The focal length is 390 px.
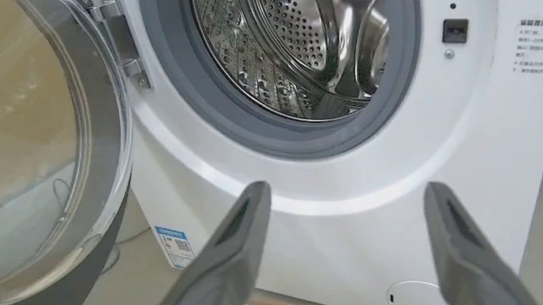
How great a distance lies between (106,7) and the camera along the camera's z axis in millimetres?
514

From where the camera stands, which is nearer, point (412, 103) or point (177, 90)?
point (412, 103)

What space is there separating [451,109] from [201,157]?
0.367m

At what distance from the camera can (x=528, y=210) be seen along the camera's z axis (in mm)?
376

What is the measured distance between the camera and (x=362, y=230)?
1.658 ft

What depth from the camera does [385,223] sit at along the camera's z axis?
48.0 centimetres

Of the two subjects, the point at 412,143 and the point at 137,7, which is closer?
the point at 412,143

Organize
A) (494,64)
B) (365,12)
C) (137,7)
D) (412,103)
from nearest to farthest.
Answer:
(494,64)
(412,103)
(137,7)
(365,12)

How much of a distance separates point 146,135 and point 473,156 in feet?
1.492

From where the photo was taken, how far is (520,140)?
0.343 meters

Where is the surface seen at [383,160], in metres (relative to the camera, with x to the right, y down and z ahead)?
(0.134, 0.008, 0.453)

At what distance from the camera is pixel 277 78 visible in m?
0.800

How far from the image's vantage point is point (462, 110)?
374mm

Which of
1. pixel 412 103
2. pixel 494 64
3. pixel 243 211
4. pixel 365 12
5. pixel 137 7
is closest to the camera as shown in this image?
pixel 243 211

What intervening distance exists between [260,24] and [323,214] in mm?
422

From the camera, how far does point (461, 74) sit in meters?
0.358

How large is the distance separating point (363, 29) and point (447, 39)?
16.87 inches

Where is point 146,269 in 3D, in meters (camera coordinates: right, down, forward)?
(-0.261, 0.250, 0.867)

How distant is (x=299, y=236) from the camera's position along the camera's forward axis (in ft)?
1.876

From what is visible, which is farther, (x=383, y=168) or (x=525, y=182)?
(x=383, y=168)

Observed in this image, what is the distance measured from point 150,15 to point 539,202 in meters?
0.827

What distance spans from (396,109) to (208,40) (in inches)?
12.25

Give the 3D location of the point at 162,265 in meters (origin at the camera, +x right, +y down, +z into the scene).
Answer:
(-0.229, 0.241, 0.868)
